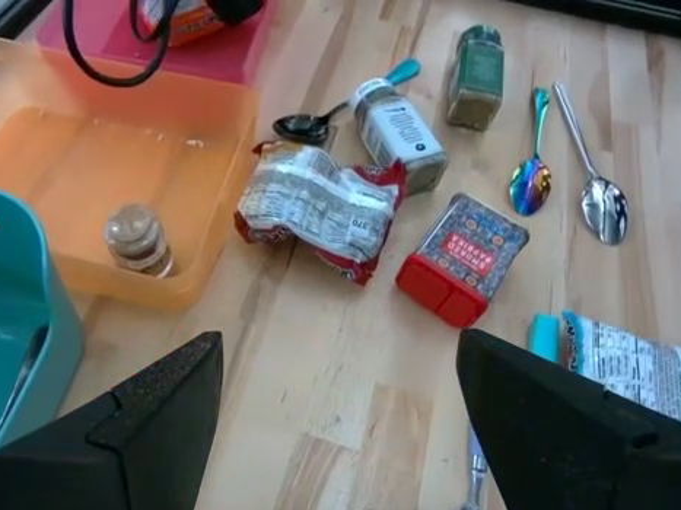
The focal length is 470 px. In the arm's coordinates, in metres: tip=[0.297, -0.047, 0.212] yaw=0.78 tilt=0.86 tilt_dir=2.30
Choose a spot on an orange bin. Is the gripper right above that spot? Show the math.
Orange bin: at (142, 161)
Where the gripper would land: (293, 467)
Offset right in the picture ≈ -0.139 m
Offset up in the picture ≈ 0.255 m
Picture right, in the arm's axes = (cos(yaw), sin(yaw)) = (cos(0.78), sin(0.78)) = (0.711, 0.703)
Picture up, in the arm's axes = (-sin(yaw), cos(yaw)) = (-0.703, 0.711)
Move = offset right × picture right + offset up × picture up = -0.139 × (0.711, 0.703) + 0.255 × (-0.703, 0.711) = (-0.278, 0.084) m
Goal = tip + move = (0.297, -0.047) + (-0.278, 0.084) = (0.019, 0.037) m
Distance to move = √((-0.278)² + 0.084²) = 0.290 m
Lined up (within 0.02 m)? 0.290 ≥ 0.02, so no
